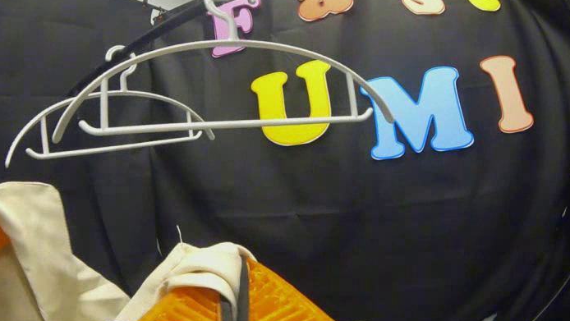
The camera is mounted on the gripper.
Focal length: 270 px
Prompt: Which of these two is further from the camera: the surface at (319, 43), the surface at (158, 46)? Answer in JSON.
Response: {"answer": "surface at (158, 46)"}

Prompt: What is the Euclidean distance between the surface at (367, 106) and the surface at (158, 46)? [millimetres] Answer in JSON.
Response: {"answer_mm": 1020}

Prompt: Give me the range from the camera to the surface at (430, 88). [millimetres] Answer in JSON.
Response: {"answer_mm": 711}

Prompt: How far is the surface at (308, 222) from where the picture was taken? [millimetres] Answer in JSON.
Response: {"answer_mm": 803}

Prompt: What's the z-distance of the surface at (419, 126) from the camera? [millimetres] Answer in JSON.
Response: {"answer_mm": 724}

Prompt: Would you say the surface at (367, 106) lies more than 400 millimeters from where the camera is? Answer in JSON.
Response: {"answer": true}

